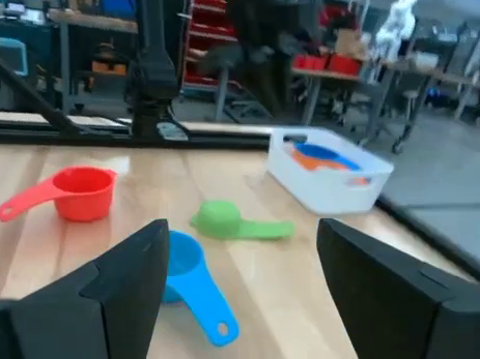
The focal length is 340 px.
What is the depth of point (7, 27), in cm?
215.0
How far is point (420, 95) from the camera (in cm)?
361.2
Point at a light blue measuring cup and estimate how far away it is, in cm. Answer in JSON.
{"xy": [191, 287], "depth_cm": 28.5}
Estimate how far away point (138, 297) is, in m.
0.076
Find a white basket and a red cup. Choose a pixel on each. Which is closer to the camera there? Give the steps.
White basket: at (322, 187), depth ≈ 49.2 cm
Red cup: at (82, 209), depth ≈ 39.6 cm
Compare the depths: 39.6 < 49.2
Closer to the camera: red cup
